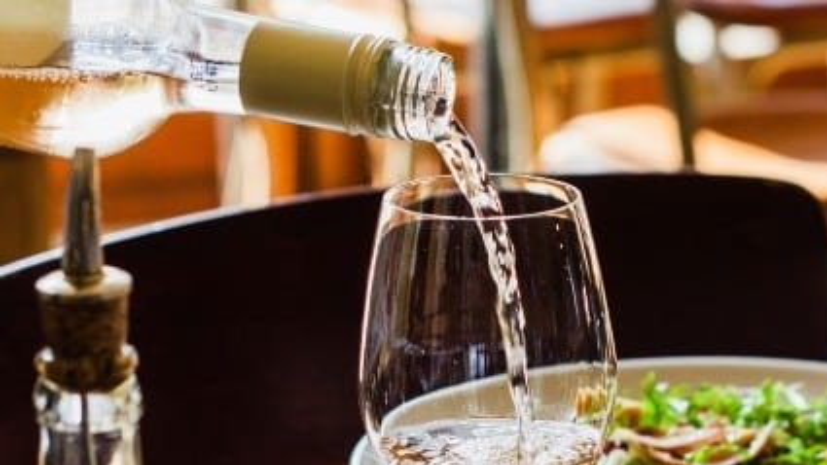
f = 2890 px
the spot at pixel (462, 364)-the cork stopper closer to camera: The cork stopper.
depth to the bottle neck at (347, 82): 855 mm.
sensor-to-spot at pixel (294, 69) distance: 864 mm.
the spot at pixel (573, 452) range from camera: 932 mm.
